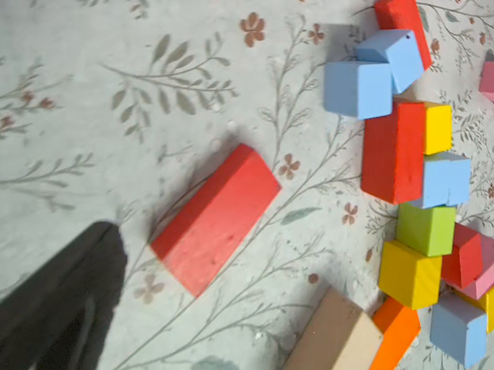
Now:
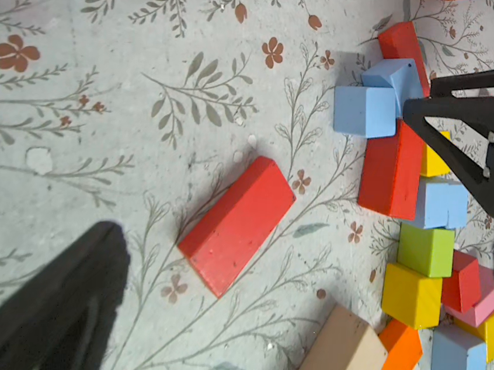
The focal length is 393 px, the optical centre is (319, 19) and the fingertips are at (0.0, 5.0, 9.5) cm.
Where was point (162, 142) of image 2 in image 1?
[125, 136]
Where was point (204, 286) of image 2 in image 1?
[181, 285]
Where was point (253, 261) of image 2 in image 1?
[237, 253]
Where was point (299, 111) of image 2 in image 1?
[285, 92]
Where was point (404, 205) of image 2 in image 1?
[401, 187]
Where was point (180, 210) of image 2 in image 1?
[151, 208]
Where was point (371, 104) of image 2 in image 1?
[364, 82]
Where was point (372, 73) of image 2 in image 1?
[367, 47]
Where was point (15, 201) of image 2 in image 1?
out of view
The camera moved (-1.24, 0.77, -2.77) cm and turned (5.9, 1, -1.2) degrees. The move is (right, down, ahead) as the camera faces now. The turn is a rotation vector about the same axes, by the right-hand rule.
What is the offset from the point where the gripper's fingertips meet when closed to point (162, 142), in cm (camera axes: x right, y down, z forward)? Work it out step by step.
Same point in image 1: (125, 136)
Lens distortion: small
With the camera's turn undone = (125, 136) rotated by (-5.9, -1, 1.2) degrees = (106, 178)
Parallax in x = 106 - 162 = -56 px
Pixels from centre = 106 - 319 = -213 px
Depth = (focal length * move right - pixels from centre * move ahead) / parallax = (393 * (-1.24) - (-213) * (-2.77)) / (-56) = (-487.32 - 590.01) / (-56) = -1077.33 / (-56) = 19.2 cm
Right of the camera: about -7.7 cm
Down from the camera: about 5.7 cm
Offset = (right, down, depth) - fingertips = (-7.7, 5.7, 19.2) - (0.0, 5.0, 9.5) = (-7.7, 0.7, 9.7) cm
Between the fingers? no
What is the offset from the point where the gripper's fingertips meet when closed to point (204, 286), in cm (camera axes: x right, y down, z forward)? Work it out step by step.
Same point in image 1: (181, 285)
Lens distortion: small
With the camera's turn undone = (181, 285) rotated by (-5.9, -1, 1.2) degrees = (155, 347)
Parallax in y = 347 - 286 = 61 px
Pixels from centre = 347 - 19 = 328 px
Depth = (focal length * move down - pixels from centre * move ahead) / parallax = (393 * 0.77 - 328 * (-2.77)) / 61 = (302.61 - (-908.56)) / 61 = 1211.17 / 61 = 19.9 cm
Right of the camera: about -5.7 cm
Down from the camera: about 12.8 cm
Offset = (right, down, depth) - fingertips = (-5.7, 12.8, 19.9) - (0.0, 5.0, 9.5) = (-5.7, 7.8, 10.4) cm
Between the fingers? no
